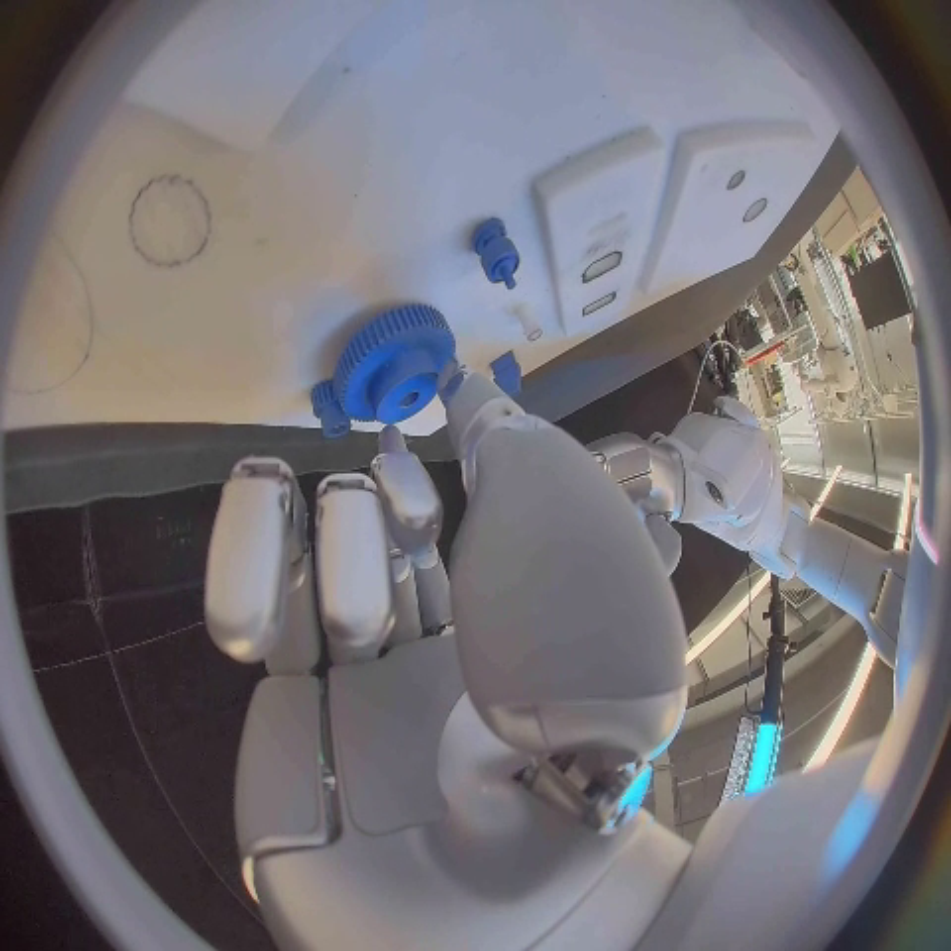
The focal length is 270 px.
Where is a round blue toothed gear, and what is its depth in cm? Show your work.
Pixel: (387, 371)
Edge pixels: (344, 407), (446, 323)
Size in the image = √((446 − 344)² + (407 − 323)²) = 132 px
Actual size ≈ 5.8 cm
Distance = focal length × actual size ÷ size in the image = 270 × 5.8 ÷ 132 = 11.9 cm
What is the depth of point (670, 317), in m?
0.238
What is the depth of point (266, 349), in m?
0.086
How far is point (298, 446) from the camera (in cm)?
17.4
